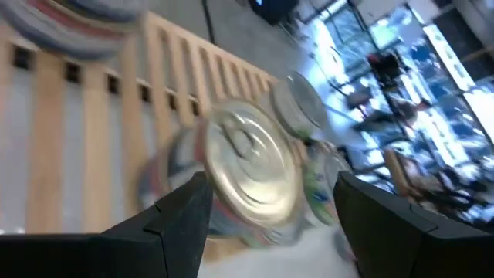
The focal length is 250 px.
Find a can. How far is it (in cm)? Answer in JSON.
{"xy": [292, 101], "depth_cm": 29.7}
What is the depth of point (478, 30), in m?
3.264
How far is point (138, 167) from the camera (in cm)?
18.1
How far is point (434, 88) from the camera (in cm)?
348.5
